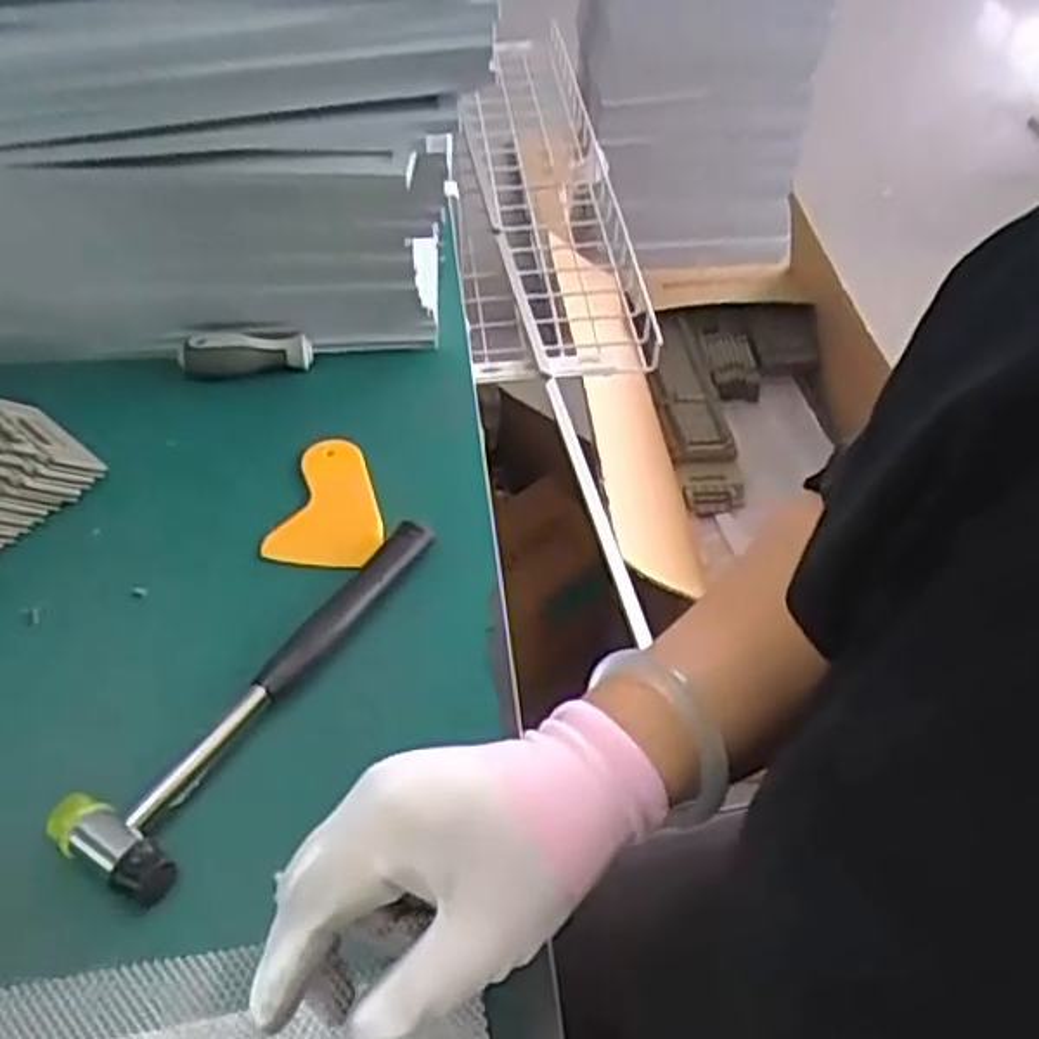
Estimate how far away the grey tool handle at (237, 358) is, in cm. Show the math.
Opposite edges: (178, 355), (313, 355)
True size ≈ 9.1 cm
Apparent size = 313 - 178 = 135 px
Focal length ≈ 1030 px
Distance from the camera = focal length · true size / apparent size = 1030 · 9.1 / 135 = 69.4 cm
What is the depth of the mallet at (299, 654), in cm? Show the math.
Opposite edges: (404, 522), (124, 895)
True size ≈ 23.9 cm
Apparent size = √((404 - 124)² + (895 - 522)²) = 466 px
Distance from the camera = focal length · true size / apparent size = 1030 · 23.9 / 466 = 52.8 cm
